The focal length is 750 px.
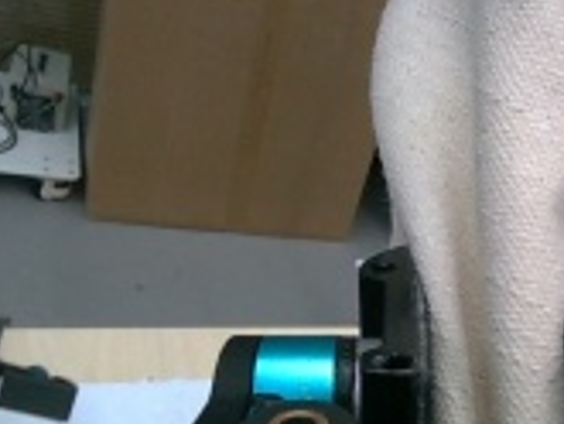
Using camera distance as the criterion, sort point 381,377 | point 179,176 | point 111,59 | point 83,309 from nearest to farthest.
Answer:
point 381,377 < point 83,309 < point 111,59 < point 179,176

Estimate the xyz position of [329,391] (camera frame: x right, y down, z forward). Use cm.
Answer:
(0.6, 2.0, 8.3)

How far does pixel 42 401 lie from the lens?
43.1 centimetres

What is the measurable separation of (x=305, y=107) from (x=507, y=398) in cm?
196.2

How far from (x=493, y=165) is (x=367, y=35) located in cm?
194.0

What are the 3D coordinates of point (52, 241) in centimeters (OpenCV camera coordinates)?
(-53.9, 7.6, 189.9)

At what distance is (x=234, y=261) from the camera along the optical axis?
2.003 meters

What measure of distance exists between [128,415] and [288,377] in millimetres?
497

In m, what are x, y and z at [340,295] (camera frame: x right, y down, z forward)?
(0.158, 0.224, 1.966)

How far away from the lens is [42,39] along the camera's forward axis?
247.1cm

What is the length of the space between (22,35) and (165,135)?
75.8cm

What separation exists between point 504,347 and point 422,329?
0.010 meters

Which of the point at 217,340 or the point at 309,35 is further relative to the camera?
the point at 309,35

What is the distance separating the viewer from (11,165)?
2000 millimetres

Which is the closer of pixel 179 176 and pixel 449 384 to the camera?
pixel 449 384

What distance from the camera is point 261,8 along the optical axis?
186.8 centimetres

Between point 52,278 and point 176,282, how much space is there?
0.894 feet

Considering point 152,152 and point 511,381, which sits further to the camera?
point 152,152

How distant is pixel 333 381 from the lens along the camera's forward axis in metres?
0.083

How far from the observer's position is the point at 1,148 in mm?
2069

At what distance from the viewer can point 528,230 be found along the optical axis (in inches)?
3.41

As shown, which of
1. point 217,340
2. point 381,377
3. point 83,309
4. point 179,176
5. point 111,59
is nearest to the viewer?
point 381,377

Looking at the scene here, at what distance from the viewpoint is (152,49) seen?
1.863 metres
